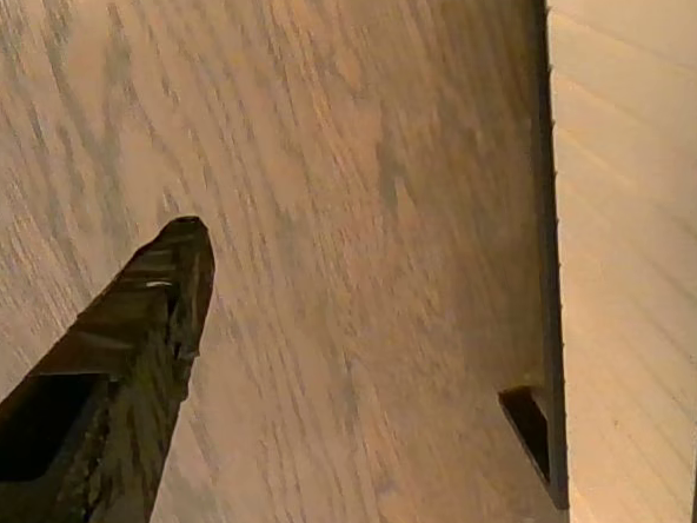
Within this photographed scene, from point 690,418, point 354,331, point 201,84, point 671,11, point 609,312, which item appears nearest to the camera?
point 671,11

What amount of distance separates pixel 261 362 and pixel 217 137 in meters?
0.139

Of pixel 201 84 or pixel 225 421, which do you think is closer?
pixel 201 84

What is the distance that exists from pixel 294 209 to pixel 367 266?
5.6 centimetres

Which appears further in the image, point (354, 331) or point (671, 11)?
point (354, 331)

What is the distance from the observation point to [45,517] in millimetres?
73

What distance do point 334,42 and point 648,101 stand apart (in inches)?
8.26

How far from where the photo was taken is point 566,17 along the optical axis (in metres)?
0.252

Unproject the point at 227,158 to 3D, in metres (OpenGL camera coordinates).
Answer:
(-0.061, 0.053, -0.402)

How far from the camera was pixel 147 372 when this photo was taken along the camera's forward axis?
101mm

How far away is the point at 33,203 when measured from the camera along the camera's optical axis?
0.396 metres

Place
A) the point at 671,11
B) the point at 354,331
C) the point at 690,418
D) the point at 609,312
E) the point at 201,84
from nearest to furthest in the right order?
the point at 671,11
the point at 690,418
the point at 609,312
the point at 201,84
the point at 354,331

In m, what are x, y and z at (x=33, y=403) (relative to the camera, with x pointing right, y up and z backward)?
(-0.036, -0.016, -0.090)

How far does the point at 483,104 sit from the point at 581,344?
161 millimetres

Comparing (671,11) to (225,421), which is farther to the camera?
(225,421)

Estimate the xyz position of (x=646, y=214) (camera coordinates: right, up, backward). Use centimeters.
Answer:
(9.2, 1.4, -22.4)

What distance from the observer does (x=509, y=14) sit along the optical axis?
0.393m

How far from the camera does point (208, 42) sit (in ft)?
1.236

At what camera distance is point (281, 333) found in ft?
1.490

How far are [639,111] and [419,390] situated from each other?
305mm

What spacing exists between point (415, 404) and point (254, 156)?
0.197 m

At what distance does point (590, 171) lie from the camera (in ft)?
0.859

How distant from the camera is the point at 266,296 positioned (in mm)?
441
